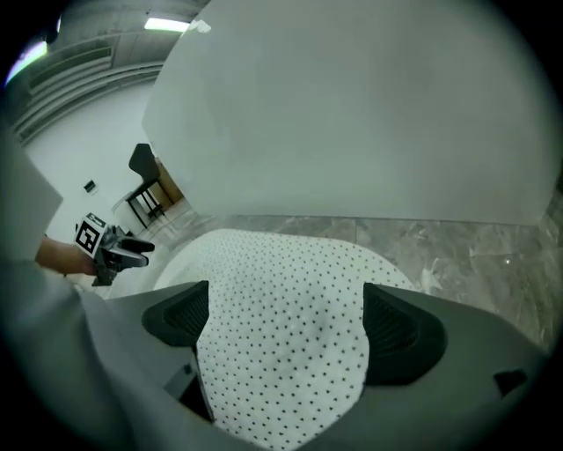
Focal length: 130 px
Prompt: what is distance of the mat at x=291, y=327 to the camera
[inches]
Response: 6 inches

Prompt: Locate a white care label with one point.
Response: not in frame

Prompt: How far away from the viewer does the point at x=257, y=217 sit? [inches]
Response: 17 inches

